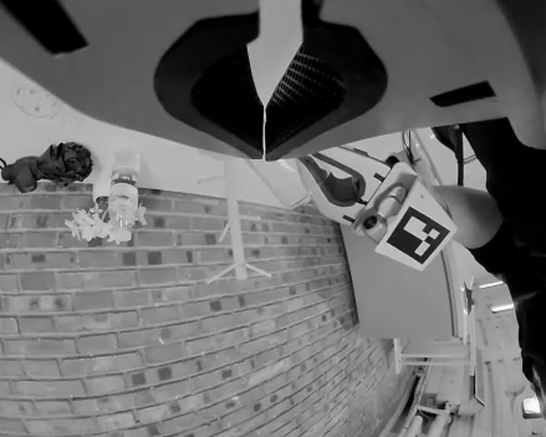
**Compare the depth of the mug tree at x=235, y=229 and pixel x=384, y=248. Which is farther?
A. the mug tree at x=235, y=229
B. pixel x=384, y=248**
A.

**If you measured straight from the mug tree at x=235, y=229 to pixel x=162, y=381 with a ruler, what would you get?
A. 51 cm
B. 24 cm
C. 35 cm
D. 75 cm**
A.

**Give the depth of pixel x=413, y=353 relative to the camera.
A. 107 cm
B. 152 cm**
A.

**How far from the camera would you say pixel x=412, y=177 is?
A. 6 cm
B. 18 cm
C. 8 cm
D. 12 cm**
B.

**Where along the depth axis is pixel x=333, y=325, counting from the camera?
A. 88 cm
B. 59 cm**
A.

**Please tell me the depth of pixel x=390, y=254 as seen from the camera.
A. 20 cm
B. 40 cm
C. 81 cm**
A.

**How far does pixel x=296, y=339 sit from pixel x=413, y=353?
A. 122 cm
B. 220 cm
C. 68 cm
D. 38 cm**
A.

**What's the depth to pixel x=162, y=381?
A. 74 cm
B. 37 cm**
B.

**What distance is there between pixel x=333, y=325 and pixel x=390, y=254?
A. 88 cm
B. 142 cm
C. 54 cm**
A.

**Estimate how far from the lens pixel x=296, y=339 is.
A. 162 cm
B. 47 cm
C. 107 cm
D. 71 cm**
D.

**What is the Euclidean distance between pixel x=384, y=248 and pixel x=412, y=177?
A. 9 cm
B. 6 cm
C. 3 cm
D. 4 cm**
A.

